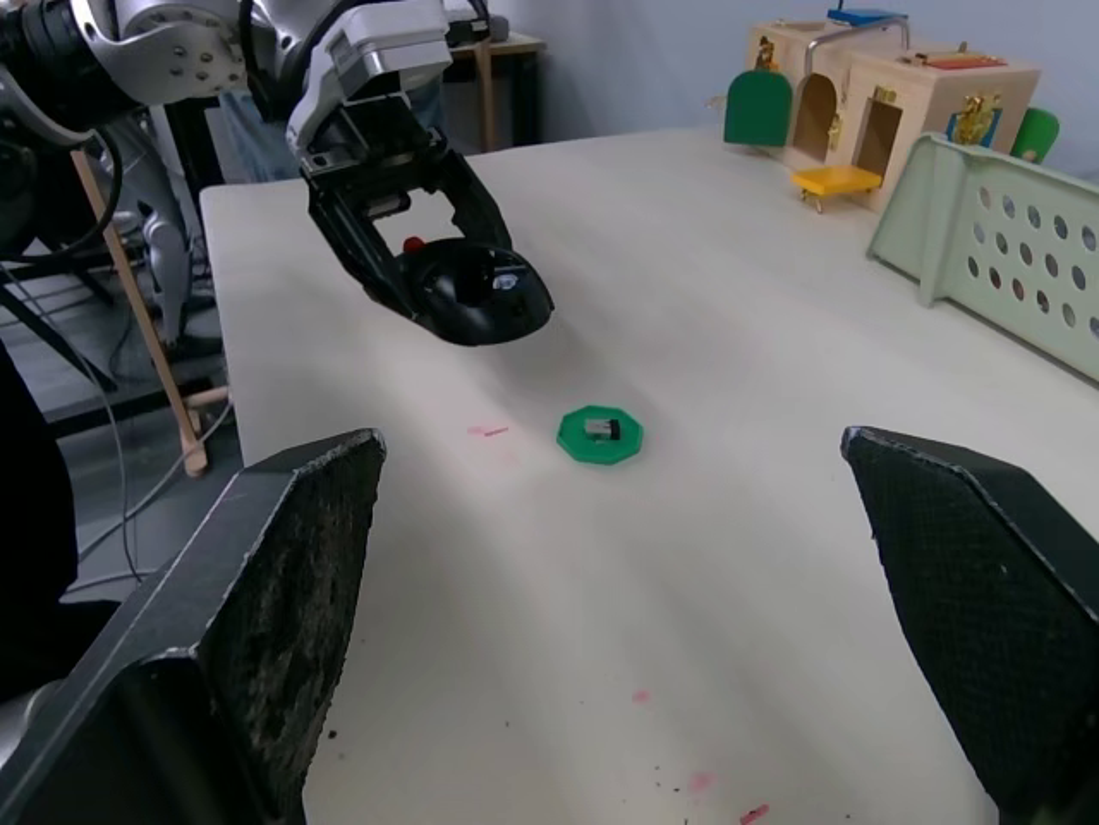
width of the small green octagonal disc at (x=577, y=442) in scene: 1.8 inches.
